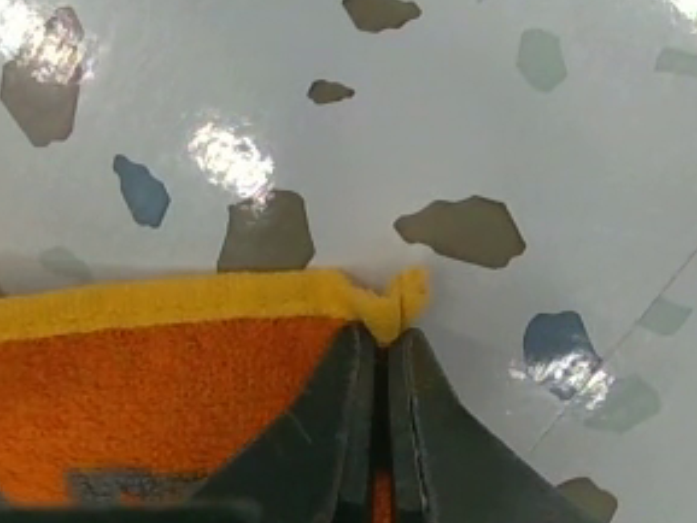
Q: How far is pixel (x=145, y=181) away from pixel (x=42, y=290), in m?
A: 0.026 m
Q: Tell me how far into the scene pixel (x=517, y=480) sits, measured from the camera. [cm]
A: 8.6 cm
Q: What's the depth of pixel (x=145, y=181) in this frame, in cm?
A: 14.5 cm
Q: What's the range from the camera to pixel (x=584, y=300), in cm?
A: 14.7 cm
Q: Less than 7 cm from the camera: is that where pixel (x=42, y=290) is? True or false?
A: False
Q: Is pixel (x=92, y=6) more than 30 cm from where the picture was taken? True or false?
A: False
